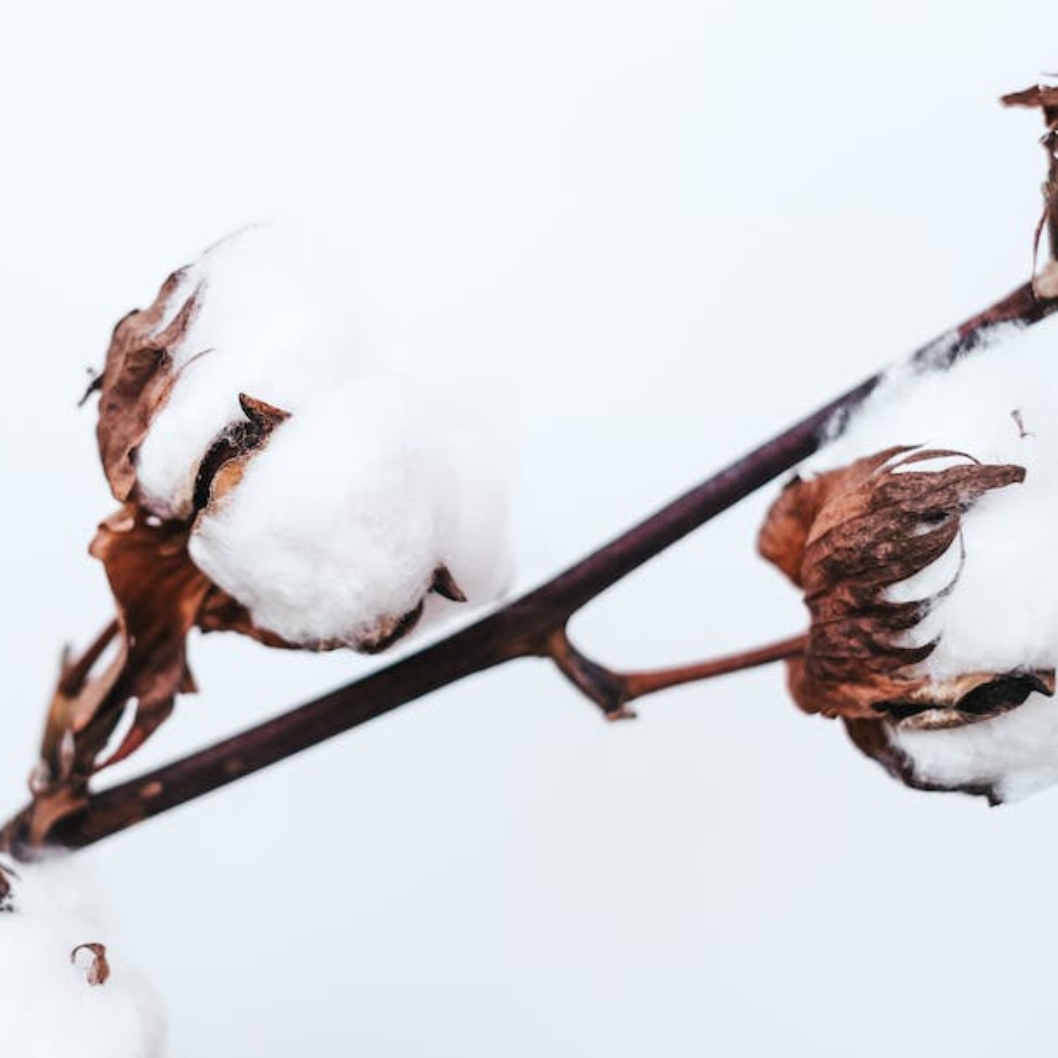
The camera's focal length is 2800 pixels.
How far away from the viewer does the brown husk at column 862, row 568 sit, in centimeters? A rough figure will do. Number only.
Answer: 37
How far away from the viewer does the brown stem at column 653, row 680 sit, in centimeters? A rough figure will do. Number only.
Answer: 40
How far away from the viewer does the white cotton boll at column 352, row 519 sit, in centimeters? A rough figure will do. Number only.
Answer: 37
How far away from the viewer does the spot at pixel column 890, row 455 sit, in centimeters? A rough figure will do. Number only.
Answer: 37
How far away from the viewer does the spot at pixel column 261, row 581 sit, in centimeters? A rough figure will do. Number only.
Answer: 38
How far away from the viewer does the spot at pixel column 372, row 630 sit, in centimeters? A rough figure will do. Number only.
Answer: 38
